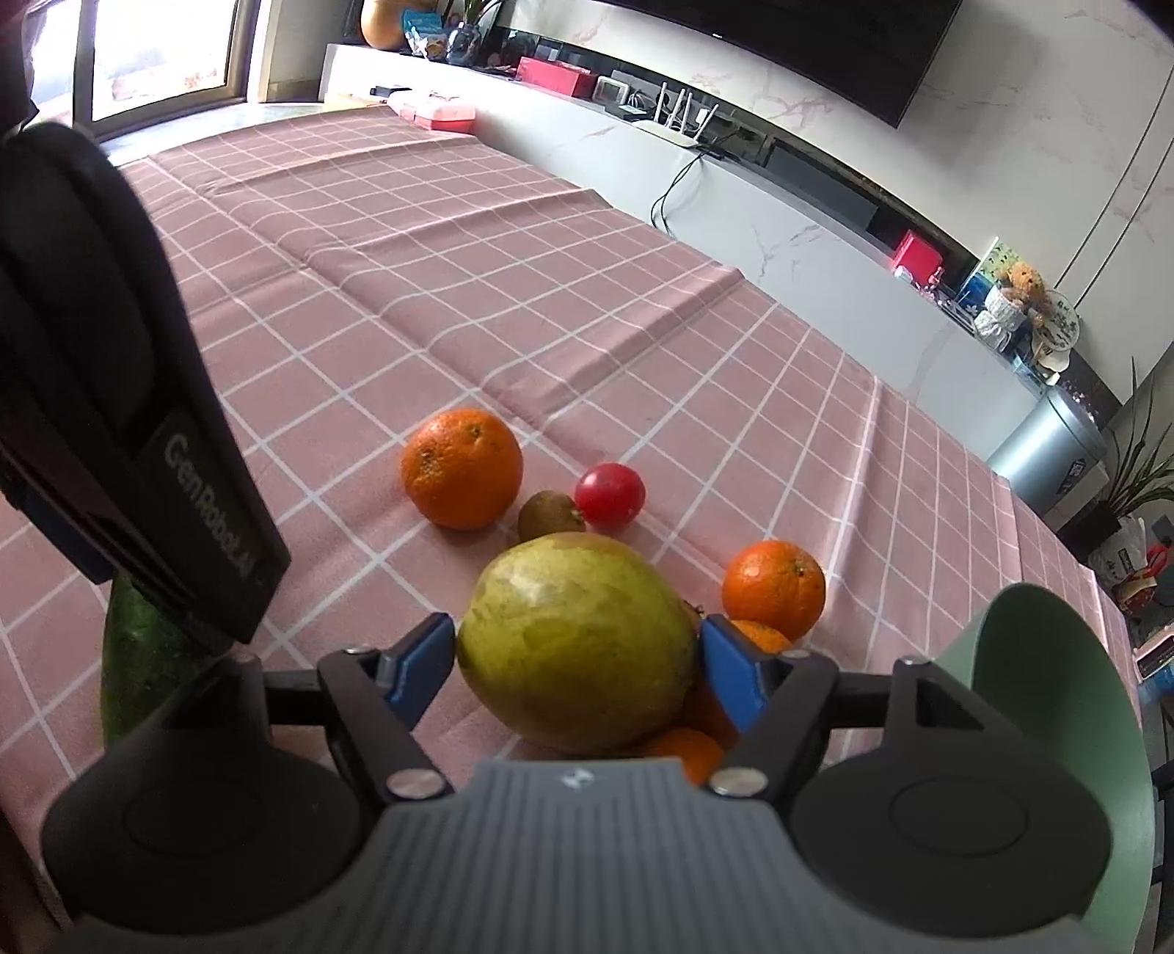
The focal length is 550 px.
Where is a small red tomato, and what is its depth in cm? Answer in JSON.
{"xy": [609, 494], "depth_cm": 21.7}
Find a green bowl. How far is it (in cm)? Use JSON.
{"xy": [1025, 654], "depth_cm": 19.0}
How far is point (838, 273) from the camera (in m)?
1.341
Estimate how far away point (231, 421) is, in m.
0.202
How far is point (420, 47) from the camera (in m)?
1.503
